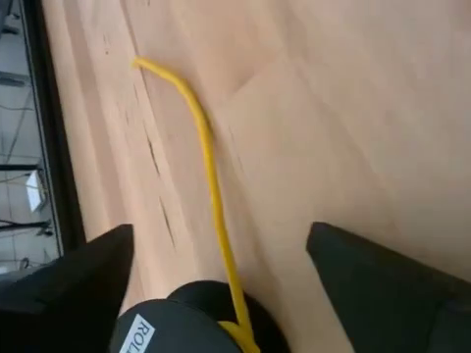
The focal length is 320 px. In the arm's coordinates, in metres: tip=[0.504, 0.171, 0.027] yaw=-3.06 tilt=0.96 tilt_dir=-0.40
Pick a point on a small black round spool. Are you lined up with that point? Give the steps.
Small black round spool: pixel (177, 319)
Where the gripper would land if lowered vertically: (274, 229)
Error right in the picture ≈ -0.010 m
Error up in the picture ≈ -0.027 m
Picture right, in the arm's axes = (cos(yaw), sin(yaw)) = (cos(-3.06), sin(-3.06)) = (-0.997, -0.082)
Picture up, in the arm's axes = (-sin(yaw), cos(yaw)) = (0.082, -0.997)
Move = error right × picture right + error up × picture up = -0.010 × (-0.997, -0.082) + (-0.027) × (0.082, -0.997) = (0.008, 0.028) m
Goal = tip + move = (0.504, 0.171) + (0.008, 0.028) = (0.512, 0.199) m
Length of the move = √(0.008² + 0.028²) = 0.029 m
Lined up (within 0.02 m)? 0.029 ≥ 0.02, so no
